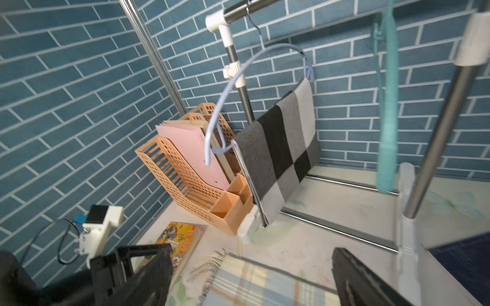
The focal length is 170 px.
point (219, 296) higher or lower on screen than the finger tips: Lower
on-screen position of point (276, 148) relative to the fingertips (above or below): Above
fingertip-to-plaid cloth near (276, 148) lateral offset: Right 67 millimetres
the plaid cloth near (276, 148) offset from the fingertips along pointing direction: 320 millimetres
